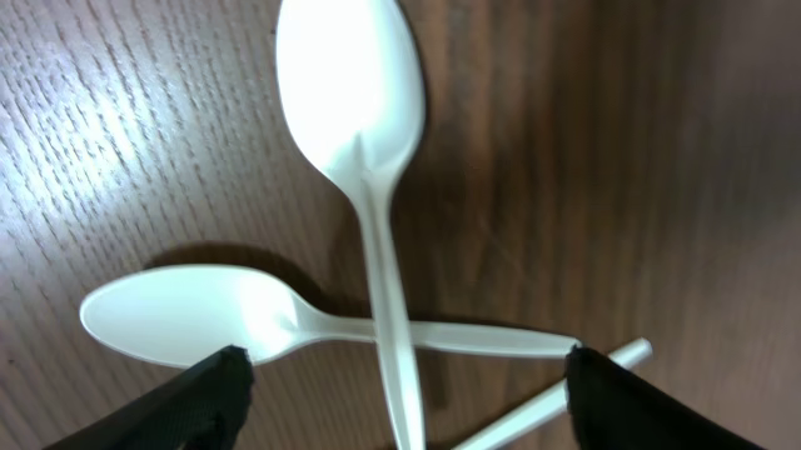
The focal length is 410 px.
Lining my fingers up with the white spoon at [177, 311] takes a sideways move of 2.6 inches to the left.
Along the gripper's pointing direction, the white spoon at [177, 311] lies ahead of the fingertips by 1.0 inches.
